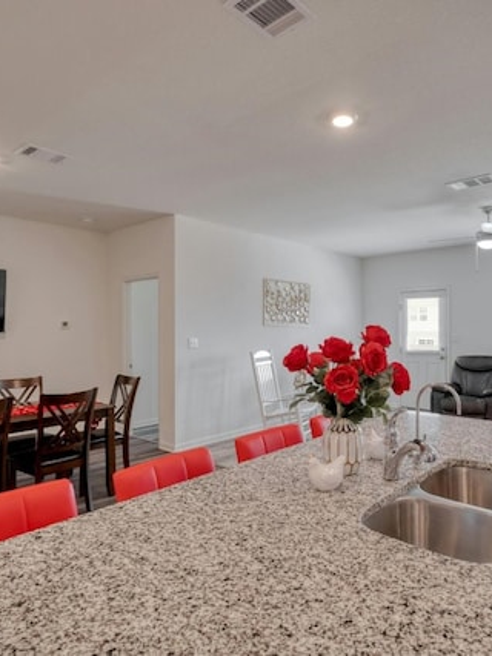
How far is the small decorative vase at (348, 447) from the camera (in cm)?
147.1
